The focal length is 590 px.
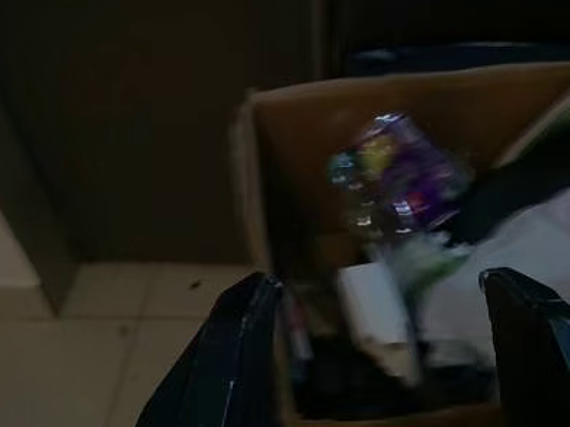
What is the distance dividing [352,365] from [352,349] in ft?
0.043

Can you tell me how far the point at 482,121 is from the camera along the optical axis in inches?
19.73

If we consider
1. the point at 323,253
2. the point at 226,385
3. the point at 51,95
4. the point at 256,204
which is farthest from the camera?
the point at 51,95

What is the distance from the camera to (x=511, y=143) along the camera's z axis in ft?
1.687

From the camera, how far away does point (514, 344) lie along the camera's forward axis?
0.096 meters

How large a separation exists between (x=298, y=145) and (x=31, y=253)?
66.1cm

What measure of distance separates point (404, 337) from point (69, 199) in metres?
0.801

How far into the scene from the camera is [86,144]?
3.053 feet

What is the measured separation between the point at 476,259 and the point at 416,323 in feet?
0.177

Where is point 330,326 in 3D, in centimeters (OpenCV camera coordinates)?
(3.5, 8.5, 44.8)

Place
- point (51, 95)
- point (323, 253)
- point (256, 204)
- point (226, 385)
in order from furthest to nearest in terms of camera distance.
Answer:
point (51, 95) > point (323, 253) > point (256, 204) > point (226, 385)

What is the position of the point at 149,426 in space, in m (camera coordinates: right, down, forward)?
(-0.016, 0.026, 0.074)

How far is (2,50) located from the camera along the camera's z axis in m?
0.843

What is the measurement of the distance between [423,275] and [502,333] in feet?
0.861

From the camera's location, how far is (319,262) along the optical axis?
0.515m

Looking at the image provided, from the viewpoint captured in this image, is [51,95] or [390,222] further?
[51,95]

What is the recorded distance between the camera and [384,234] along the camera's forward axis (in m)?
0.425

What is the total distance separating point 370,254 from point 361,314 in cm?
6.8

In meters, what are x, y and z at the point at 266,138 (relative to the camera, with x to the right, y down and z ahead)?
(-0.014, -0.062, 0.501)

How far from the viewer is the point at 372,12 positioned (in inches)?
21.55

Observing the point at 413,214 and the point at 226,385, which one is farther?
the point at 413,214

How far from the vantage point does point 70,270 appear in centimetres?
112.2

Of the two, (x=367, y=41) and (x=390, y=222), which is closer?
(x=390, y=222)
